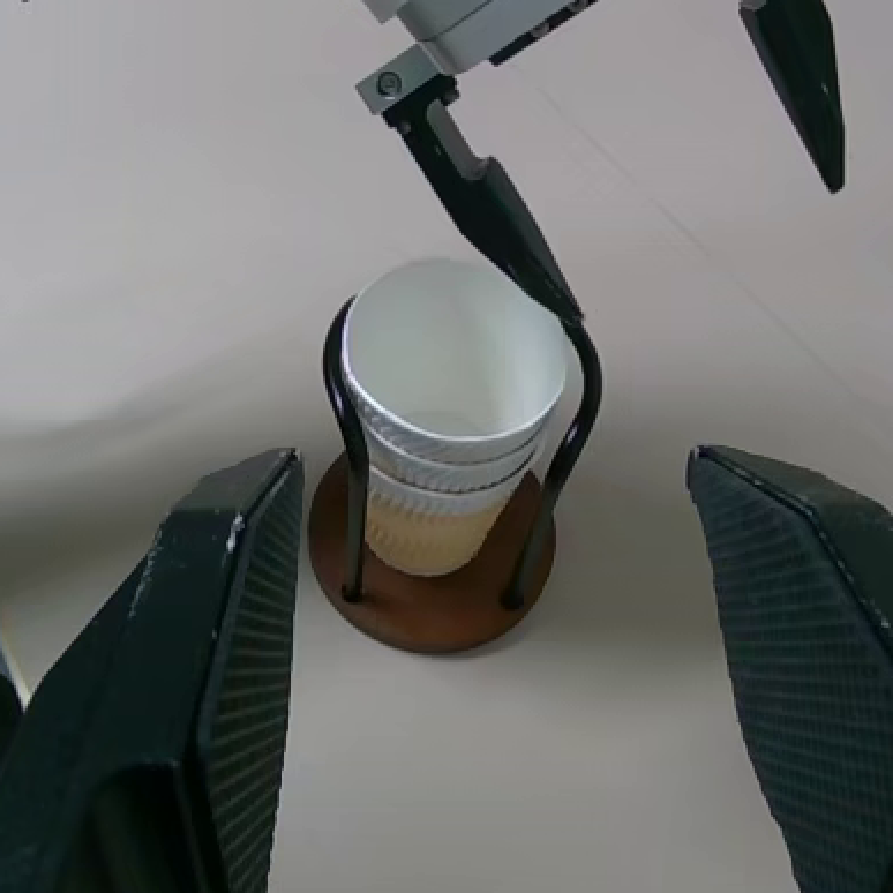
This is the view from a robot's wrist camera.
Say the depth of the top paper cup at (451,358). [millimetres]
306
Ignore everything else; how wide is the top paper cup at (451,358) (millimetres)?
69
